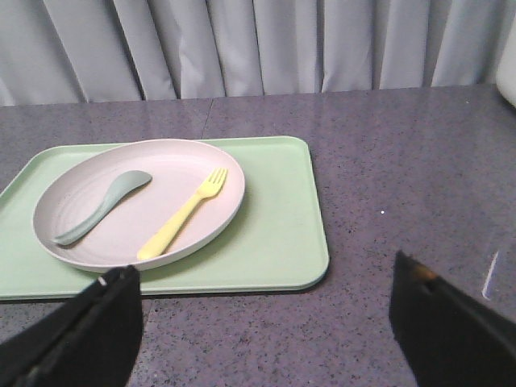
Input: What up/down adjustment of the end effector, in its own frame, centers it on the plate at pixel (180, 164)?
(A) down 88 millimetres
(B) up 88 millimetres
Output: (A) down 88 millimetres
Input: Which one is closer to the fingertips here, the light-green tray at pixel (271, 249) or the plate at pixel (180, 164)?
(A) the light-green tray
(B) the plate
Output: (A) the light-green tray
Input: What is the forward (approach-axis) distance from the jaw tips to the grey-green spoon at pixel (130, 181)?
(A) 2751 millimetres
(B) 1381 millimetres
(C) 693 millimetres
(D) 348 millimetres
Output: (D) 348 millimetres
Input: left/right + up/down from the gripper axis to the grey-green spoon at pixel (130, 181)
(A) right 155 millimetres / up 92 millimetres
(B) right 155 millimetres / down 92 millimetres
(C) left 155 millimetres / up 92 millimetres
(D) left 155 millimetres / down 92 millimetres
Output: (D) left 155 millimetres / down 92 millimetres
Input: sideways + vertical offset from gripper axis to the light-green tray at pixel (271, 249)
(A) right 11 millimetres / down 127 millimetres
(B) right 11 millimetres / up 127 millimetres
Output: (A) right 11 millimetres / down 127 millimetres
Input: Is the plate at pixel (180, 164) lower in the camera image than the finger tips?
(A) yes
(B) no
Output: (B) no
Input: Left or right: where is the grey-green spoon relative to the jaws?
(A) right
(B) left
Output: (B) left
